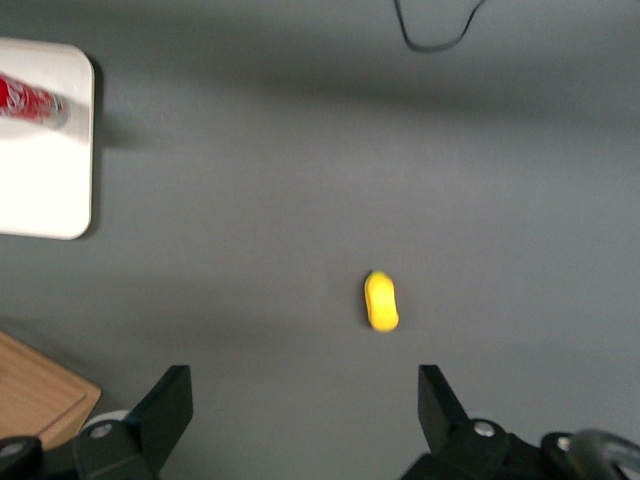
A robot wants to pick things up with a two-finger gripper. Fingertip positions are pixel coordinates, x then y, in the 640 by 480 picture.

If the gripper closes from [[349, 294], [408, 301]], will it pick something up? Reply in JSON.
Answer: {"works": true}

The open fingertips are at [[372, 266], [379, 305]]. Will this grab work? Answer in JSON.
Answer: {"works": false, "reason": "finger_hits_object"}

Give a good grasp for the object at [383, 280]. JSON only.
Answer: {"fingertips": [[359, 303], [399, 296]]}

